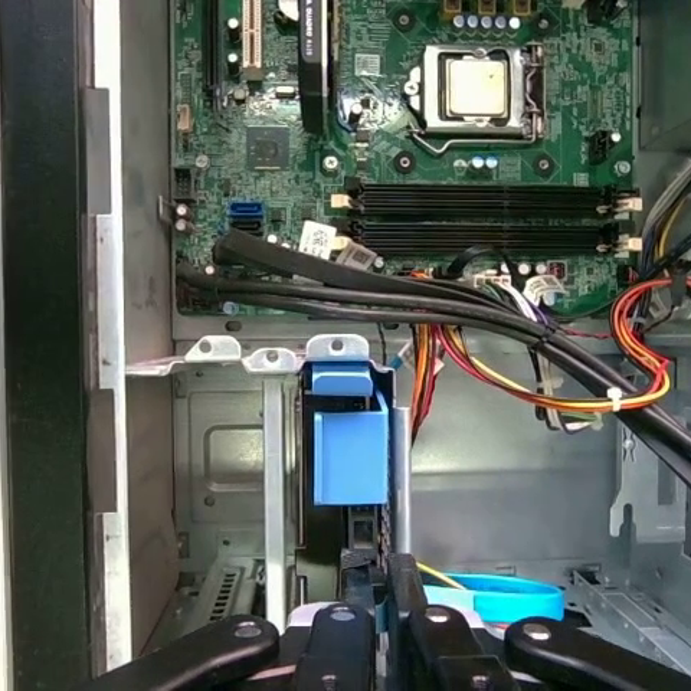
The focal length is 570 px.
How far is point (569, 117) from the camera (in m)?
0.30
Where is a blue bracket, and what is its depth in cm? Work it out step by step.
Location: (350, 439)
Edges: (350, 363), (350, 504)
Span in pixels = 504 − 363 = 141 px
Real span ≈ 4.0 cm
Depth = focal length × real span / span in pixels = 570 × 4.0 / 141 = 16.2 cm
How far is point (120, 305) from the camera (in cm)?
14.6
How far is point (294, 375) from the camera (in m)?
0.16
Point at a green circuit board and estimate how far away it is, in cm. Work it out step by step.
Location: (588, 58)
Edges: (173, 133), (629, 133)
Span in pixels = 629 − 173 = 456 px
Real span ≈ 24.4 cm
Depth = focal length × real span / span in pixels = 570 × 24.4 / 456 = 30.5 cm
